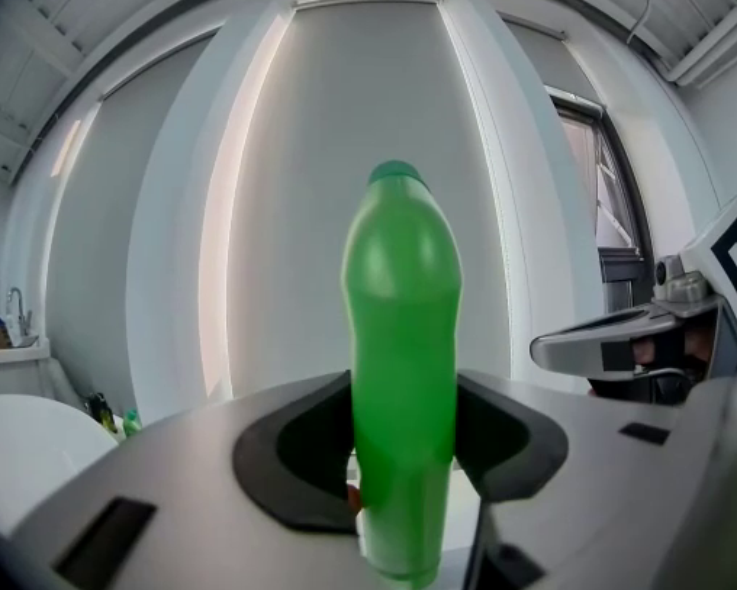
Find the depth of pixel (492, 238). Answer: 50.1 cm
Checking: how far is pixel (241, 247) from my camera right now? Answer: 54.5 cm
How long would a straight line from pixel (219, 107) to pixel (521, 151) be? Answer: 81.3 cm
What is the depth value of pixel (219, 107)? Answer: 42.6 cm
